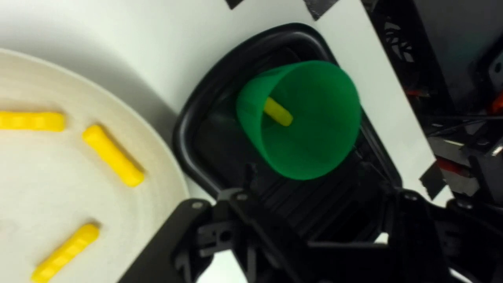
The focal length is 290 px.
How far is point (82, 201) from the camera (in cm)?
21.3
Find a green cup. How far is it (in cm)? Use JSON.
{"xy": [304, 148], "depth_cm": 22.7}
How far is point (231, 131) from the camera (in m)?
0.250
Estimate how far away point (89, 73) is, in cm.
20.2
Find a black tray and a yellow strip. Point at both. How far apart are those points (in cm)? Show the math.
Black tray: pixel (329, 205), depth ≈ 31.0 cm
Yellow strip: pixel (95, 136), depth ≈ 19.8 cm
Difference in the image plane ≈ 20.3 cm
Depth difference = 31.0 - 19.8 = 11.2 cm
Total distance = √(difference in the image plane² + depth difference²) = √(20.3² + 11.2²) = 23.2 cm
